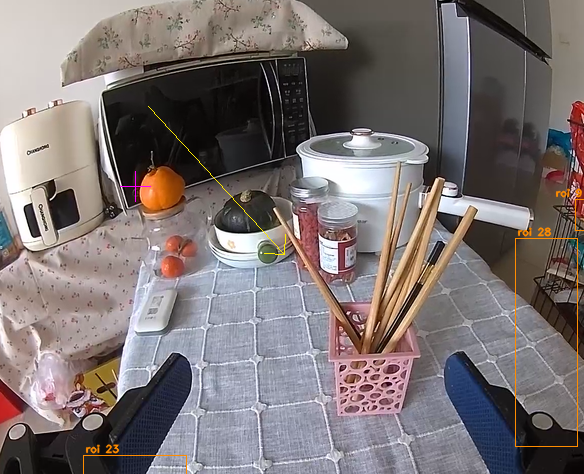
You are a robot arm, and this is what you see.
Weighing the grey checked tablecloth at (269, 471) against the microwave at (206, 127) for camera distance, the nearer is the grey checked tablecloth.
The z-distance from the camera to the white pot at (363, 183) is forty-seven centimetres.
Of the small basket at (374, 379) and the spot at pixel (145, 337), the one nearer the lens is the small basket at (374, 379).
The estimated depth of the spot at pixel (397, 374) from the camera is twenty-five centimetres.
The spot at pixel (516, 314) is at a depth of thirty-six centimetres.
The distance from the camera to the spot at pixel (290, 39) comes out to fifty-eight centimetres.
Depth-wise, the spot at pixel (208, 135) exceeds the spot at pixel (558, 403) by thirty-nine centimetres.
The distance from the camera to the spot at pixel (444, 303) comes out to forty-one centimetres.
